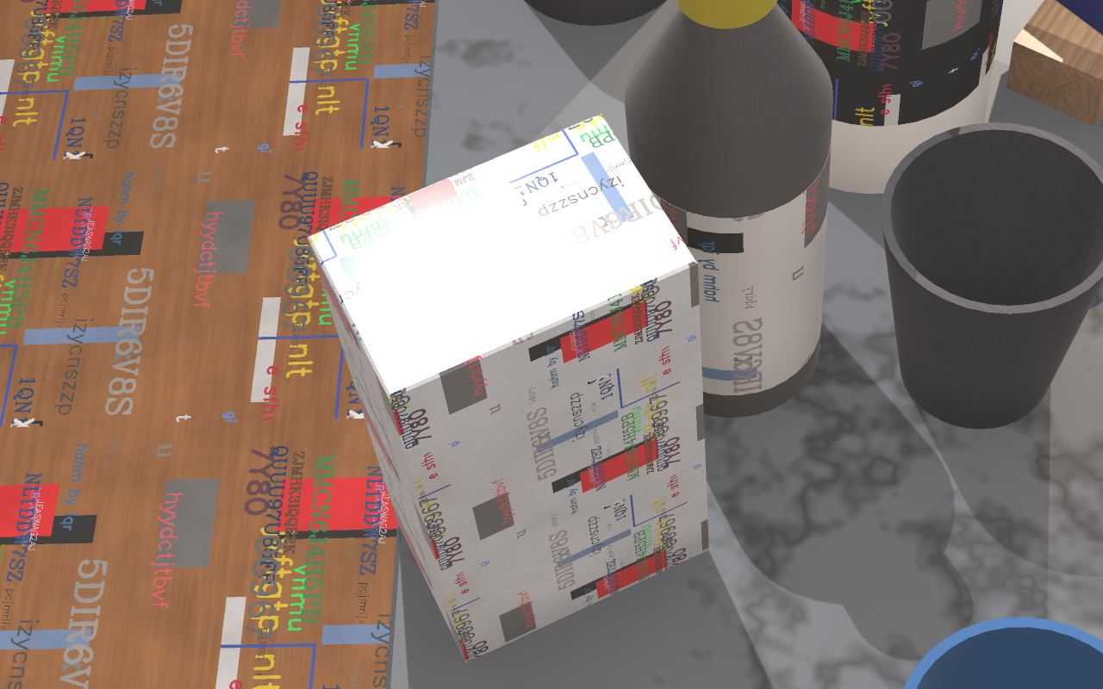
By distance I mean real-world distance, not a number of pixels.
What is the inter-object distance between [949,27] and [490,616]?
0.827ft

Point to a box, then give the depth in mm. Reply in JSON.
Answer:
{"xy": [528, 380], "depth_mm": 539}

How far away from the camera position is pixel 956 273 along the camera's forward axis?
699mm

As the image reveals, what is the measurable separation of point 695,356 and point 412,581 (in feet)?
0.52

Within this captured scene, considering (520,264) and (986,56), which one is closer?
(520,264)

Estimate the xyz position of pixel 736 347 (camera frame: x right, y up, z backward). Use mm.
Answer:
(61, -1, -661)

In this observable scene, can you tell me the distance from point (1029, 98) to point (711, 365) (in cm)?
19.0

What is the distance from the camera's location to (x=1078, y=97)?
74.9cm

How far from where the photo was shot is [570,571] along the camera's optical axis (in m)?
0.64

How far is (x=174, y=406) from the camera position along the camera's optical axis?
58.80 inches

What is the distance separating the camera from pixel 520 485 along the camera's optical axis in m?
0.58

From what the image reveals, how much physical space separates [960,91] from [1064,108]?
68mm

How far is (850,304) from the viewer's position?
721mm

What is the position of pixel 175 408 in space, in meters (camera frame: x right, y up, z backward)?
(-0.282, -0.048, -1.492)

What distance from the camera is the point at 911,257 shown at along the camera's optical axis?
26.62 inches

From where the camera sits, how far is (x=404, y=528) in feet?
2.19

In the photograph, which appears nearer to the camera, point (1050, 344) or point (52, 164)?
point (1050, 344)

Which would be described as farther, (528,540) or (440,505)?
(528,540)
